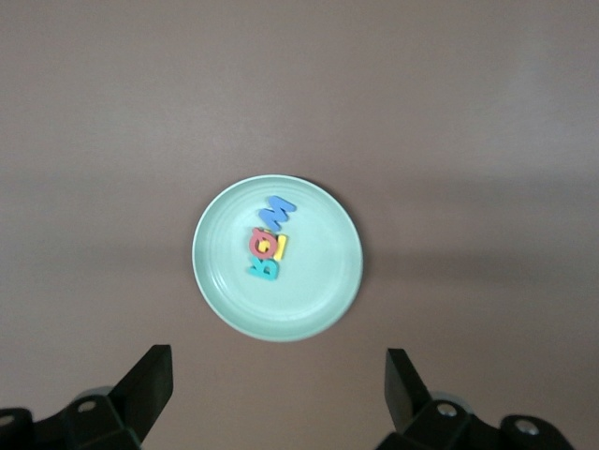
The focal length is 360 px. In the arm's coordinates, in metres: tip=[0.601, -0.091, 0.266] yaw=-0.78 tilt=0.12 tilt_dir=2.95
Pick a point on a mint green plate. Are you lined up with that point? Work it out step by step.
Mint green plate: at (313, 291)
Spot straight below the gripper: (317, 245)
Gap right in the picture ≈ -0.007 m
Gap up in the picture ≈ -0.057 m
Picture right, in the arm's axes = (cos(yaw), sin(yaw)) = (cos(-0.78), sin(-0.78)) = (0.711, -0.703)
Picture up, in the arm's axes = (-sin(yaw), cos(yaw)) = (0.703, 0.711)
Move = gap right × picture right + gap up × picture up = -0.007 × (0.711, -0.703) + (-0.057) × (0.703, 0.711) = (-0.045, -0.036) m
New position = tip + move = (0.601, -0.091) + (-0.045, -0.036) = (0.556, -0.127) m
Distance to move = √((-0.045)² + (-0.036)²) = 0.058 m
Lined up (within 0.02 m)? 0.058 ≥ 0.02, so no
